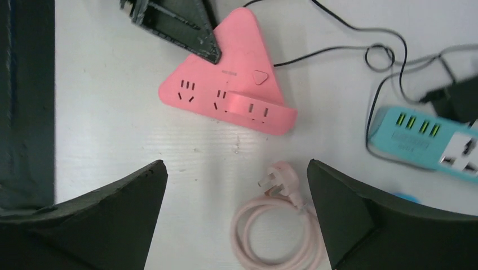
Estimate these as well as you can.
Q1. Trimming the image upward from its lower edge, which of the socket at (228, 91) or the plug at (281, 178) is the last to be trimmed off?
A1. The socket

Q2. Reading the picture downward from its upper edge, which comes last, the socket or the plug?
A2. The plug

